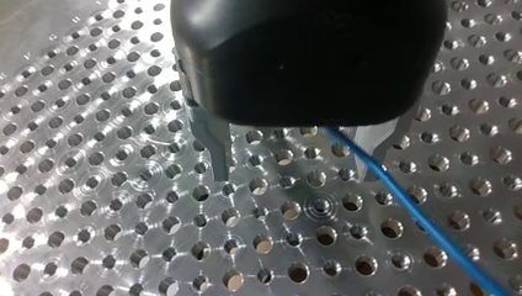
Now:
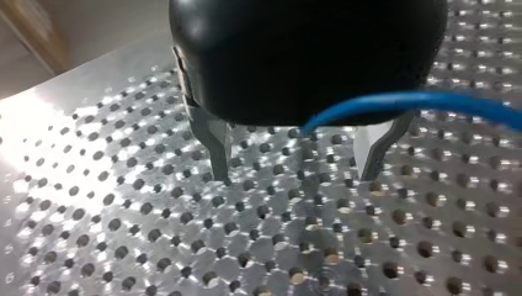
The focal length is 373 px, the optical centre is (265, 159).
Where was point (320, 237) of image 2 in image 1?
[295, 167]
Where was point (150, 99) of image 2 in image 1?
[38, 91]
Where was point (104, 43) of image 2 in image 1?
out of view
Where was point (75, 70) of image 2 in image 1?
out of view
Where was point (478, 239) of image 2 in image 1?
[435, 118]
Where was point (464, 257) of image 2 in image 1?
[430, 137]
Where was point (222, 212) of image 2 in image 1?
[181, 181]
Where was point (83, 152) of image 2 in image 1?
out of view
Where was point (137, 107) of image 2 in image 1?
[25, 105]
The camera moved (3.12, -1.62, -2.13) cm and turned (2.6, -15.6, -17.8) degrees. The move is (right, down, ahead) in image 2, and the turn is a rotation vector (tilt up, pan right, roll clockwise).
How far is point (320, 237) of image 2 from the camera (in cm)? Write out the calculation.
In image 1: (295, 167)
Lens distortion: small
Corrected for the turn = (295, 167) rotated by (-2.6, 15.6, 17.8) degrees = (394, 211)
Disparity in x = 394 − 320 = 74 px
Pixels from centre = 394 − 265 = 129 px
Depth = (focal length × move right − pixels from centre × move ahead) / disparity = (373 × 3.12 − 129 × (-2.13)) / 74 = (1163.76 − (-274.77)) / 74 = 1438.53 / 74 = 19.4 cm
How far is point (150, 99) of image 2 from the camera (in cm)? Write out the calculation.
In image 1: (38, 91)
Lens distortion: small
Corrected for the turn = (38, 91) rotated by (-2.6, 15.6, 17.8) degrees = (184, 71)
Disparity in x = 184 − 150 = 34 px
Pixels from centre = 184 − 265 = -81 px
Depth = (focal length × move right − pixels from centre × move ahead) / disparity = (373 × 3.12 − (-81) × (-2.13)) / 34 = (1163.76 − 172.53) / 34 = 991.23 / 34 = 29.2 cm
